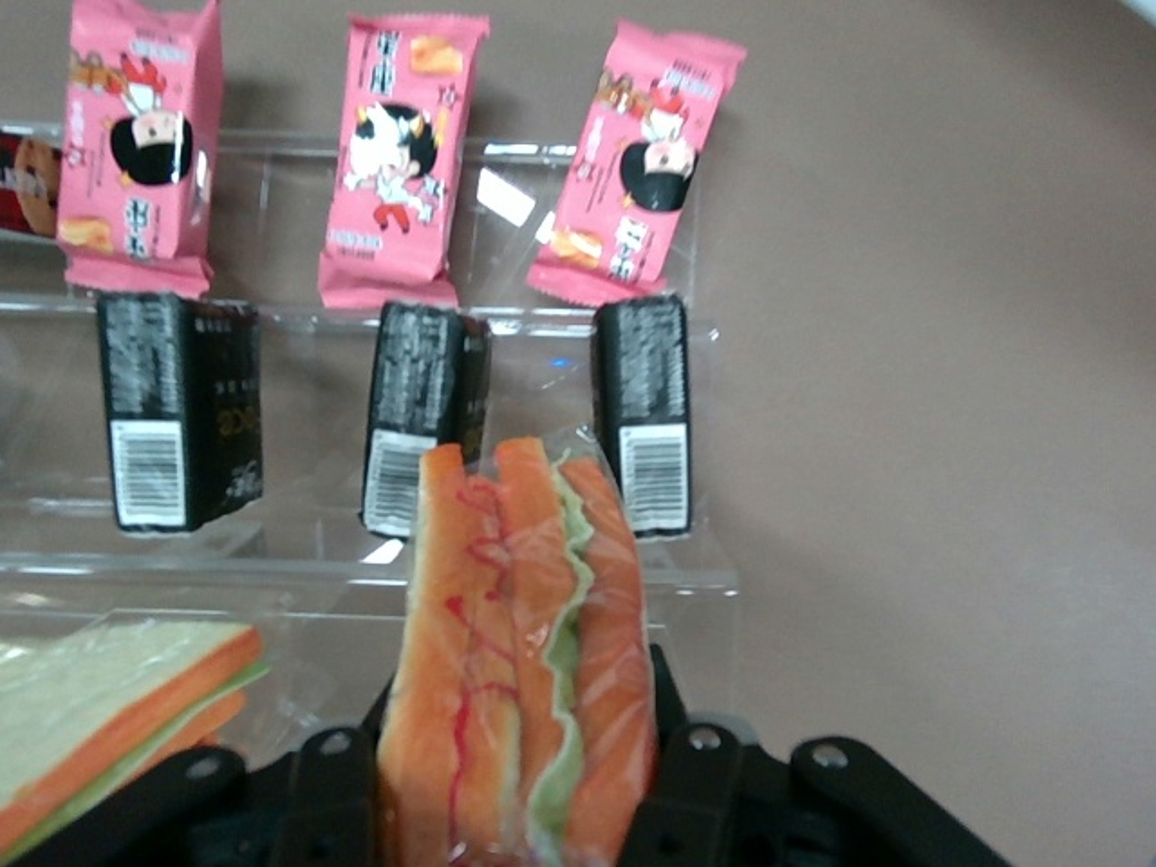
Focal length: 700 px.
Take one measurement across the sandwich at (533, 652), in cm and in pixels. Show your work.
Physical span ≈ 4.4 cm
Edges: (401, 652), (647, 652)
Apparent span = 647 - 401 = 246 px
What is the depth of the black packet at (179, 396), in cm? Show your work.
Physical span ≈ 7.1 cm
Edges: (177, 296), (183, 531)
Apparent span = √((183 - 177)² + (531 - 296)²) = 235 px
Distance = focal length · physical span / apparent span = 700 · 7.1 / 235 = 21.1 cm
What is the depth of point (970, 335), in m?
0.35
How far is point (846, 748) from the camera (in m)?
0.10
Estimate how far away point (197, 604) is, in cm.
35.5
